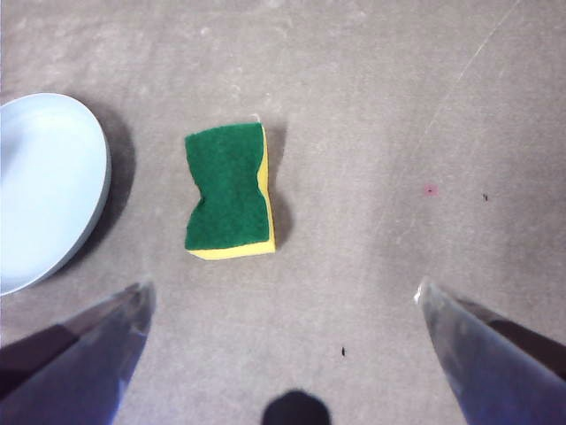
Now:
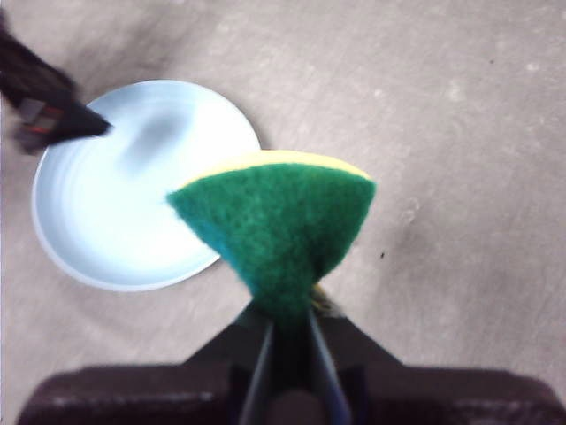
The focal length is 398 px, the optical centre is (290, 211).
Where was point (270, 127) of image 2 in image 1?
[114, 102]
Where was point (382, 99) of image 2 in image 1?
[208, 34]
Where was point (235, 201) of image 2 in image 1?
moved
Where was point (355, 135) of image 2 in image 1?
[190, 77]
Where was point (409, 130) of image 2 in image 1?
[237, 52]
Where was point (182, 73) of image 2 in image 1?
[33, 87]
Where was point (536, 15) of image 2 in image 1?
out of view
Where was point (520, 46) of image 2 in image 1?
out of view
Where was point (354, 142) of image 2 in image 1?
[190, 84]
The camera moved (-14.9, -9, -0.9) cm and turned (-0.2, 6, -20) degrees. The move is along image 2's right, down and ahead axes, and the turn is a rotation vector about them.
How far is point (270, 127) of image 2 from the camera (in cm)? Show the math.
Same point in image 1: (114, 102)
Lens distortion: small
Without the rotation = (114, 102) rotated by (0.2, -6, 20) degrees = (114, 32)
Disparity in x = 114 - 270 = -156 px
Pixels from centre = 114 - 290 = -176 px
Depth = (focal length * move right - pixels from centre * move ahead) / disparity = (398 * (-14.9) - (-176) * (-0.9)) / (-156) = (-5930.2 - 158.4) / (-156) = -6088.6 / (-156) = 39.0 cm
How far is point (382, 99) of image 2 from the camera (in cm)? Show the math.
Same point in image 1: (208, 34)
Lens distortion: small
Without the rotation = (208, 34) rotated by (0.2, -6, 20) degrees = (232, 4)
Disparity in x = 232 - 382 = -150 px
Pixels from centre = 232 - 290 = -58 px
Depth = (focal length * move right - pixels from centre * move ahead) / disparity = (398 * (-14.9) - (-58) * (-0.9)) / (-150) = (-5930.2 - 52.2) / (-150) = -5982.4 / (-150) = 39.9 cm
